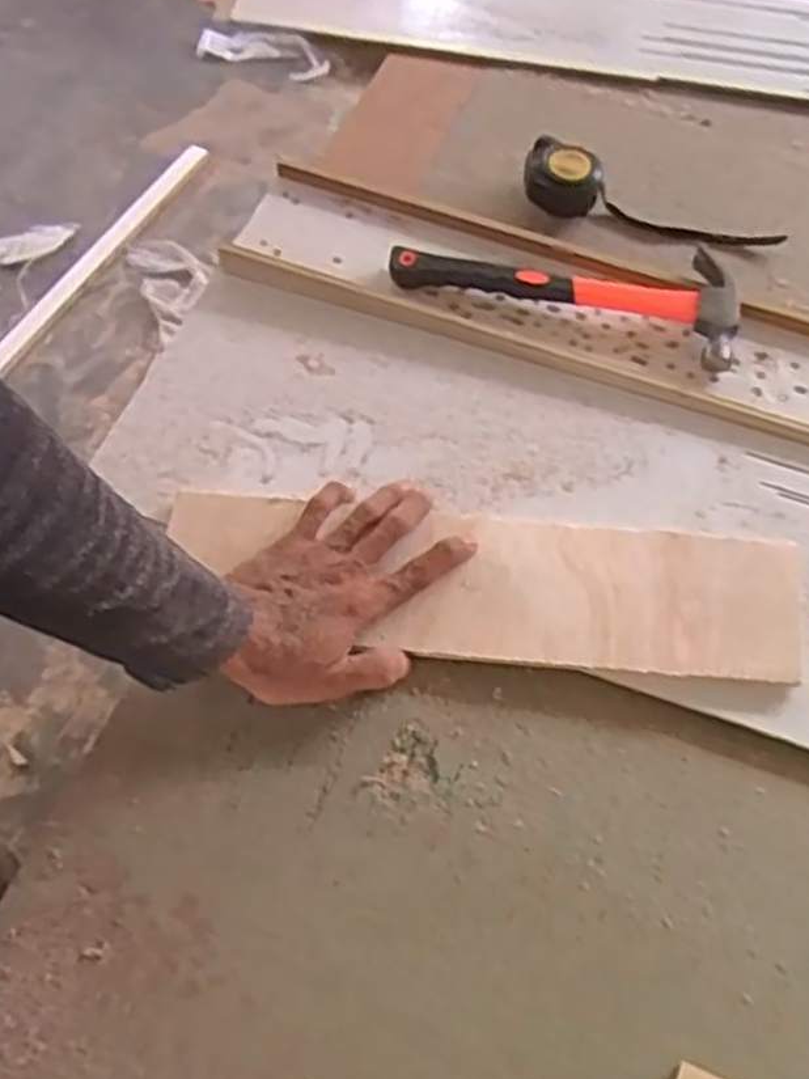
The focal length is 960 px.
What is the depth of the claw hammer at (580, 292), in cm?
74.4
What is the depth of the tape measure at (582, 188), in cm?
79.2
